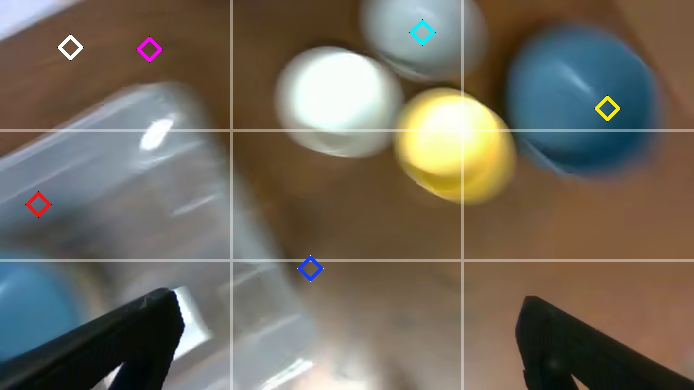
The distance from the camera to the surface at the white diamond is 42 cm.
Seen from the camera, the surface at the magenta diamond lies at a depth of 43 cm.
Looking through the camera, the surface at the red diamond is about 41 cm away.
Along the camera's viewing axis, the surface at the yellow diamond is 43 cm out.
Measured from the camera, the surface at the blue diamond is 42 cm away.
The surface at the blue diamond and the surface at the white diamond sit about 40 cm from each other.
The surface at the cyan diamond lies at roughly 44 cm from the camera.
